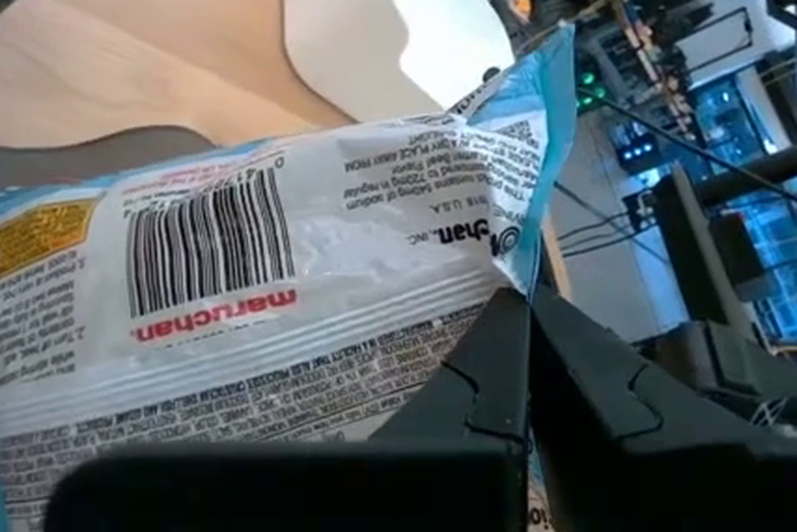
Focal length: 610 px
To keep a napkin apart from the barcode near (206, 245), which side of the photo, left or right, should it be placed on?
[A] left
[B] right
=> B
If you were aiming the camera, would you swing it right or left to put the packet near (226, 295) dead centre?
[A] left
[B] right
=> A
